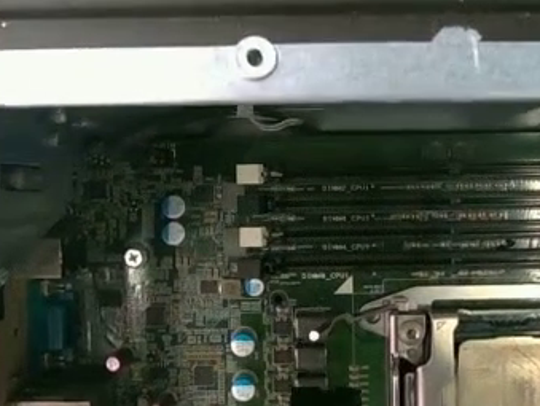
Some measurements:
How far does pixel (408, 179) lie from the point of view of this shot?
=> about 0.218 metres
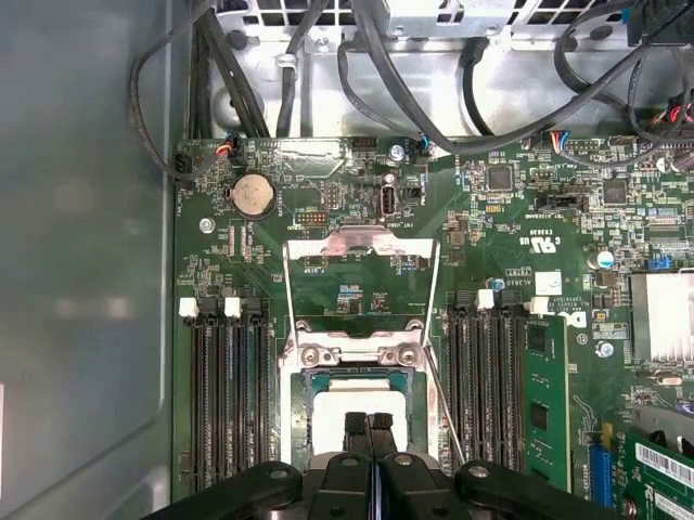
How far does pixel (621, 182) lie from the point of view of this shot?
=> about 0.215 metres
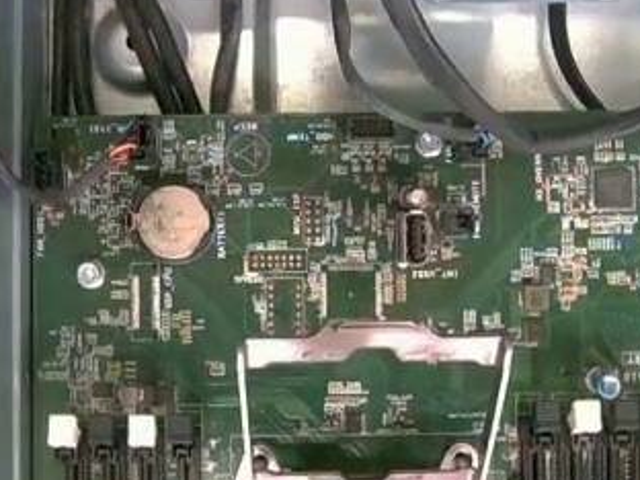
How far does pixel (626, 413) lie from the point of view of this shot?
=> about 0.210 metres
